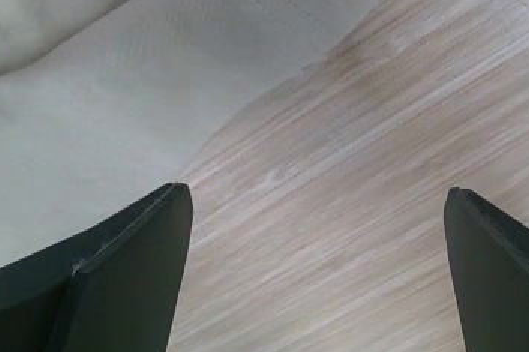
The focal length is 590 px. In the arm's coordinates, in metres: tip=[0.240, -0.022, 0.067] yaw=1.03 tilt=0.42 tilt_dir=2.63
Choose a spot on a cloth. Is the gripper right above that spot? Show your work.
Cloth: at (17, 105)
Where the gripper would land: (318, 107)
Gap right in the picture ≈ -0.103 m
Gap up in the picture ≈ 0.000 m
Picture right, in the arm's axes = (cos(yaw), sin(yaw)) = (cos(1.03), sin(1.03)) = (0.515, 0.857)
Picture up, in the arm's axes = (-sin(yaw), cos(yaw)) = (-0.857, 0.515)
Move = gap right * picture right + gap up * picture up = -0.103 * (0.515, 0.857) + 0.000 * (-0.857, 0.515) = (-0.053, -0.088) m
New position = tip + move = (0.240, -0.022) + (-0.053, -0.088) = (0.187, -0.110) m
Length of the move = sqrt((-0.053)^2 + (-0.088)^2) = 0.103 m
Lined up (within 0.02 m)? 0.103 >= 0.02, so no
